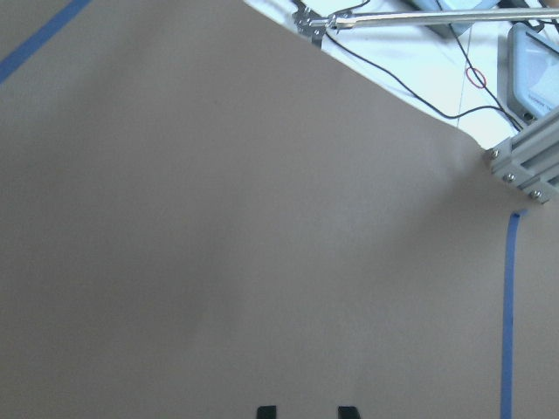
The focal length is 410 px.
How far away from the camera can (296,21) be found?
519 mm

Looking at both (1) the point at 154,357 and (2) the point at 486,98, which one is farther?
(2) the point at 486,98

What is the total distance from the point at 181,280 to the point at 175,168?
76mm

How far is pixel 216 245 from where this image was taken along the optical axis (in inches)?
10.14

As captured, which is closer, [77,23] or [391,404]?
[391,404]

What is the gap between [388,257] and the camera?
0.997ft

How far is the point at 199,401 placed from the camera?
0.711 feet

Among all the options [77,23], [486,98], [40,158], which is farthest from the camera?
[486,98]

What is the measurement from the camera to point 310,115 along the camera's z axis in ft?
1.10

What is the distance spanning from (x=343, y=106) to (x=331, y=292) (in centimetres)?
17.0

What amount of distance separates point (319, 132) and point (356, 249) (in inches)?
4.01

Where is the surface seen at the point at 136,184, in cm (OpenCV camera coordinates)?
(-9.0, -1.7, 25.5)

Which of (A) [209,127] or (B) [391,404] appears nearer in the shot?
(B) [391,404]

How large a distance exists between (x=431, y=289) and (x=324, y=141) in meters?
0.14

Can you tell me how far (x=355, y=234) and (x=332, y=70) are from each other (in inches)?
6.35

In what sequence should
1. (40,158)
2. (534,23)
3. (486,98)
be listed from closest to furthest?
(40,158) < (486,98) < (534,23)

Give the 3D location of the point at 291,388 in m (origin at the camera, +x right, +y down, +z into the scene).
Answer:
(0.007, 0.103, 0.237)

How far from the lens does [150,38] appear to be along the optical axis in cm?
30.7

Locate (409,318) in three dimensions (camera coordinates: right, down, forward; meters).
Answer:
(0.091, 0.075, 0.287)

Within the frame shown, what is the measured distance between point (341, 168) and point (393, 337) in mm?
132

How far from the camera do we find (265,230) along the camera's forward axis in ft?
0.90

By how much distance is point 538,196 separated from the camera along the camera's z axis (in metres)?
0.39

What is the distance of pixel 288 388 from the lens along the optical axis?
237mm
